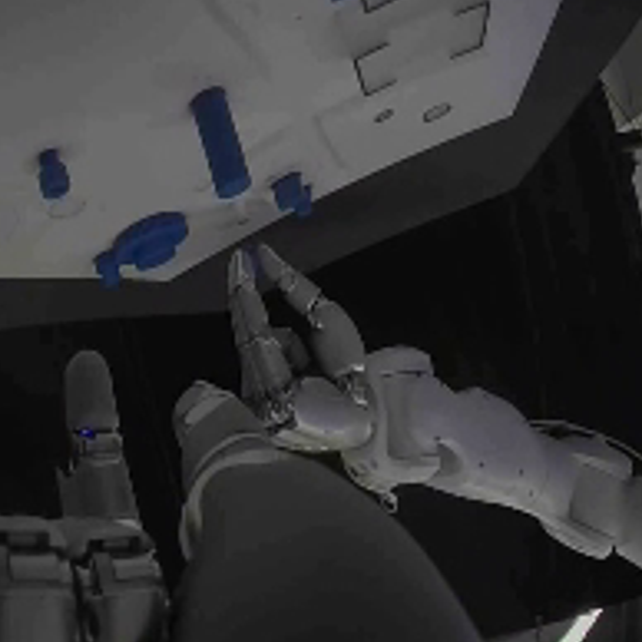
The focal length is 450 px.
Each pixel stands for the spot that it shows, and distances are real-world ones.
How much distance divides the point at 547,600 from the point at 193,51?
71.53 inches

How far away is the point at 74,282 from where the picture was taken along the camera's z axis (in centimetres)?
36.8

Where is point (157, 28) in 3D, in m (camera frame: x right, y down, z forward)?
(-0.050, -0.085, 0.142)

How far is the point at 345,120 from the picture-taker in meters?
0.300

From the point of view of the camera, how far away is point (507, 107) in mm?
395

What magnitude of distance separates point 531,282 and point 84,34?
4.957 ft

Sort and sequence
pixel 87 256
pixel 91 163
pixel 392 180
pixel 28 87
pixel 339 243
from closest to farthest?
pixel 28 87
pixel 91 163
pixel 87 256
pixel 392 180
pixel 339 243

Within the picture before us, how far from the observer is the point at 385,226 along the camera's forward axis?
0.754 meters

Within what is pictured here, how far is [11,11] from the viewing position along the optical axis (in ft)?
0.326

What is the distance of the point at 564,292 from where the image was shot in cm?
142.8

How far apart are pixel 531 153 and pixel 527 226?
3.029 feet

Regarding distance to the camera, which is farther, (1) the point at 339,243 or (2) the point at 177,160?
(1) the point at 339,243

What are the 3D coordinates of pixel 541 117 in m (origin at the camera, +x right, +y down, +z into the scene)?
(0.236, -0.178, 0.457)

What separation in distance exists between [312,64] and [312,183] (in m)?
0.159

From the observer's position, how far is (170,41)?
0.151 m

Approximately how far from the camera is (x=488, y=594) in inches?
56.37

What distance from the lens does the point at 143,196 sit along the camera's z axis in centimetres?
27.2

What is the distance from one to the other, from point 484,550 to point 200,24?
1554 millimetres

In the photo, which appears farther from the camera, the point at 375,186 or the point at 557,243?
the point at 557,243

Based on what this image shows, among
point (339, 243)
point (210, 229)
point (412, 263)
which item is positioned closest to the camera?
point (210, 229)

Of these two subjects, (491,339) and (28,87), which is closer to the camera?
(28,87)

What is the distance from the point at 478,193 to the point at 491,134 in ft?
0.963

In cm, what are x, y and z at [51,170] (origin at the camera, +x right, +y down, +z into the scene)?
(-10.7, -5.7, 16.3)
